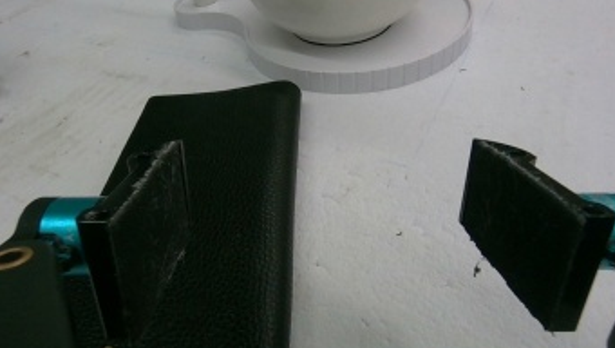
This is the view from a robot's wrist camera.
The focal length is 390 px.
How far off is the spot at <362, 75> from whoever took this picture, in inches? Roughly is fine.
The spot at <362, 75> sits about 10 inches away.

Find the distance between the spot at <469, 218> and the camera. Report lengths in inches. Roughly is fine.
Roughly 4 inches.

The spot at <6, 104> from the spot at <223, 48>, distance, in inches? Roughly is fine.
Best guess: 7 inches.

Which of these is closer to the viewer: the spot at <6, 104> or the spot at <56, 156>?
Closer: the spot at <56, 156>

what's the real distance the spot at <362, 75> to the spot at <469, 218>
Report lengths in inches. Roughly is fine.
Roughly 6 inches.

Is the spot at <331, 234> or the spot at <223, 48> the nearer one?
The spot at <331, 234> is in front.

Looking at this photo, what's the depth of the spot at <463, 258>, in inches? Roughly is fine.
6 inches from the camera.

